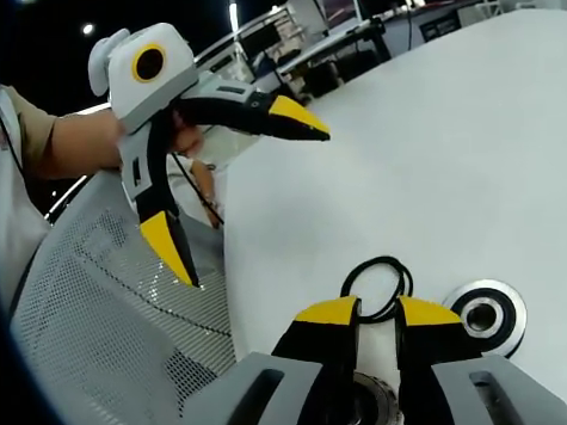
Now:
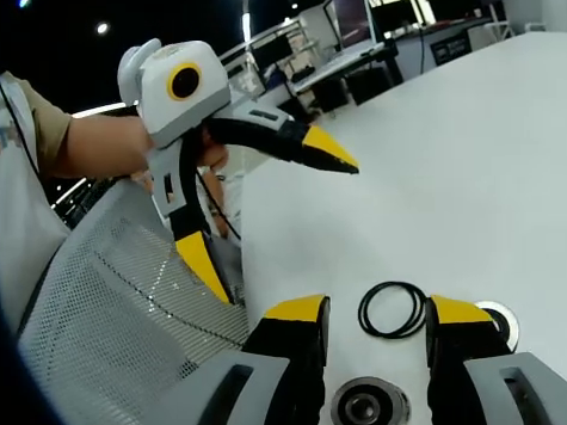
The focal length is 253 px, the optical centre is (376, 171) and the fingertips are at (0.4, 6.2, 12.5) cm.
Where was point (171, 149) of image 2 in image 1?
[140, 134]
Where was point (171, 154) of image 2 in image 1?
[140, 138]
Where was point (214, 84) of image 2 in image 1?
[179, 63]
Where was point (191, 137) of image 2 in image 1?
[160, 120]
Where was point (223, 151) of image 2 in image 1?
[195, 132]
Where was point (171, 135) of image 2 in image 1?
[139, 119]
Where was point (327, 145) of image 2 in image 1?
[295, 112]
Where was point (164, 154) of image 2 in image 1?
[133, 139]
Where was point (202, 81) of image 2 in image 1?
[166, 61]
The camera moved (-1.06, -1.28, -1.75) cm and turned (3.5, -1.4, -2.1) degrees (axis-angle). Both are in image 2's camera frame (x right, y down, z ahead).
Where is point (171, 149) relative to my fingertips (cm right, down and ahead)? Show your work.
In image 1: (140, 134)
Lens distortion: too large to triangulate
Depth ≈ 14.7 cm
Right of the camera ≈ -15.9 cm
Down from the camera ≈ -1.7 cm
From the fingertips = (right, down, depth) − fingertips = (-15.9, -1.7, 14.7) − (0.4, 6.2, 12.5) = (-16.3, -7.9, 2.2) cm
Between the fingers? no
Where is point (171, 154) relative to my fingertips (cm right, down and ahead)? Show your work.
In image 1: (140, 138)
Lens distortion: too large to triangulate
Depth ≈ 14.5 cm
Right of the camera ≈ -15.7 cm
Down from the camera ≈ -1.3 cm
From the fingertips = (right, down, depth) − fingertips = (-15.7, -1.3, 14.5) − (0.4, 6.2, 12.5) = (-16.1, -7.5, 2.0) cm
Between the fingers? no
